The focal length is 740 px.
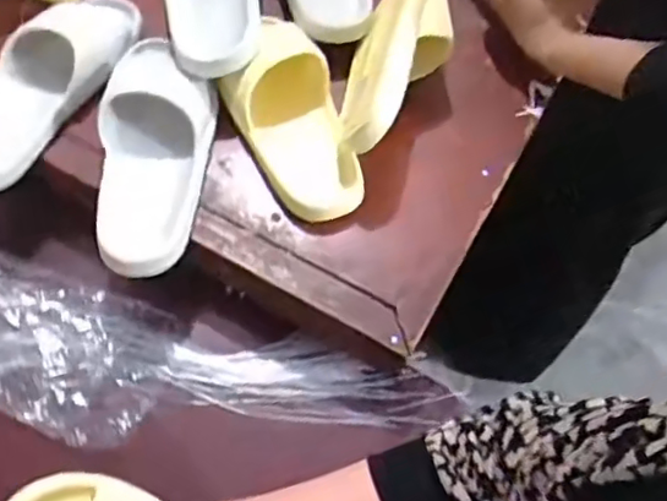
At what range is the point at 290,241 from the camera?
691 millimetres

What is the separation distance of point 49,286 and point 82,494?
245mm

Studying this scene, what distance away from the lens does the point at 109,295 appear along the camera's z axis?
2.339 ft

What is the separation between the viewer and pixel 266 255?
0.684m

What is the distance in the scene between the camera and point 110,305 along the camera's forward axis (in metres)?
0.709

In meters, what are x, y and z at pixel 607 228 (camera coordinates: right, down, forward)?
(0.400, -0.034, 1.125)

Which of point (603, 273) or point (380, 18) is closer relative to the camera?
point (380, 18)

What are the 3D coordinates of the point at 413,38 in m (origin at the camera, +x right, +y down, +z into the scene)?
(0.073, -0.196, 0.682)

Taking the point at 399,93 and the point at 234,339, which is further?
the point at 234,339

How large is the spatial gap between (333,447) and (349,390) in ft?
0.178

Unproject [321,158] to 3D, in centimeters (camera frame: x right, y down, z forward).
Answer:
(-1.3, -8.8, 70.5)

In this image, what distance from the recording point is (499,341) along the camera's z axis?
4.728 feet

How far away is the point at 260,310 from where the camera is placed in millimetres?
725

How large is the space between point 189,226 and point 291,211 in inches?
3.83

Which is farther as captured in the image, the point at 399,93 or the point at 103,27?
the point at 103,27

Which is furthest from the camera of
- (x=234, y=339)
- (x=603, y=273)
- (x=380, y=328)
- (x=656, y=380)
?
(x=656, y=380)

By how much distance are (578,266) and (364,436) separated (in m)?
0.651

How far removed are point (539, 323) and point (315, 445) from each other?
2.504 feet

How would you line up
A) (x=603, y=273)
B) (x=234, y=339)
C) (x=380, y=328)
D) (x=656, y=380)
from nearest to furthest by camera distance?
(x=380, y=328)
(x=234, y=339)
(x=603, y=273)
(x=656, y=380)

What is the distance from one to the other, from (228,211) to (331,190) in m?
0.100

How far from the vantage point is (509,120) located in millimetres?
808

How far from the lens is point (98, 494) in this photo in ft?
1.768

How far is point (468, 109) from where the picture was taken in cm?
86.1
